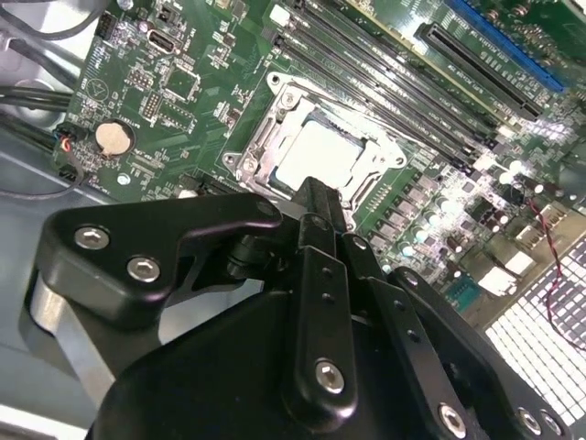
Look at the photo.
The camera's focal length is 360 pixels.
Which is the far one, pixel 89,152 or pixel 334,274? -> Pixel 89,152 sits farther back.
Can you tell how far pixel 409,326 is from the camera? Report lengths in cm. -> Its depth is about 8.6 centimetres.
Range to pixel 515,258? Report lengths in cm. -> The camera is 24.5 centimetres from pixel 515,258.
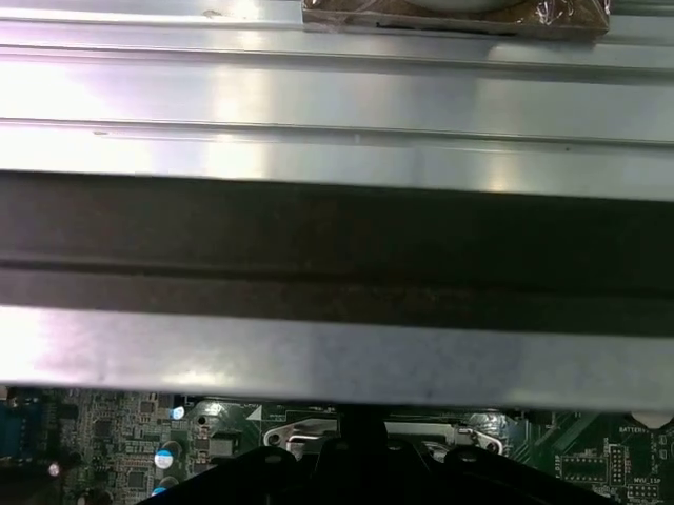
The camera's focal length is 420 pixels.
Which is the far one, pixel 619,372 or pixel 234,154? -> Pixel 234,154 sits farther back.
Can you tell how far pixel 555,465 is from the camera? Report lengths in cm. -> Its depth is about 18.3 centimetres.
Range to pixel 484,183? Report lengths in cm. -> The camera is 22.1 centimetres from pixel 484,183.
